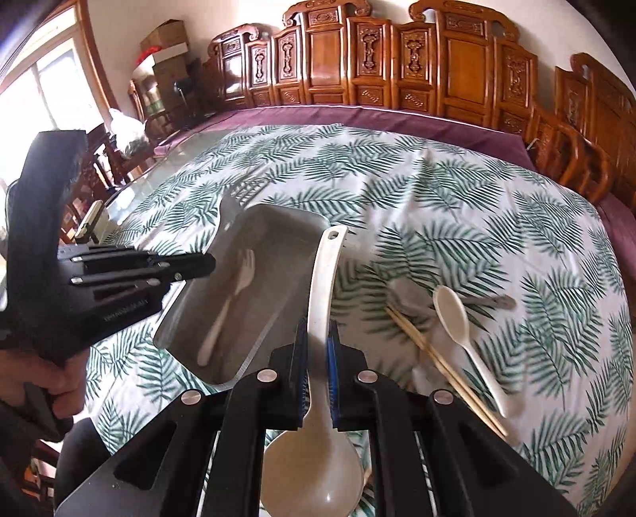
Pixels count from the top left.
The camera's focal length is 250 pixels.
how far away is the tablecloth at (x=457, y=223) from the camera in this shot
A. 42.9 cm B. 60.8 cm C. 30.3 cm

C.

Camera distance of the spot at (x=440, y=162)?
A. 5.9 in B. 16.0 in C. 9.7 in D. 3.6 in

B.

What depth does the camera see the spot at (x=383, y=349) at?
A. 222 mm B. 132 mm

A.

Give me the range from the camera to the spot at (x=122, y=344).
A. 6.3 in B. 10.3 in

B.

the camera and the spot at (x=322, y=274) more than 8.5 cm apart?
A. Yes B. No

A.

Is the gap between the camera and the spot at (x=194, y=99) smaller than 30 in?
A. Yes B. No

B.

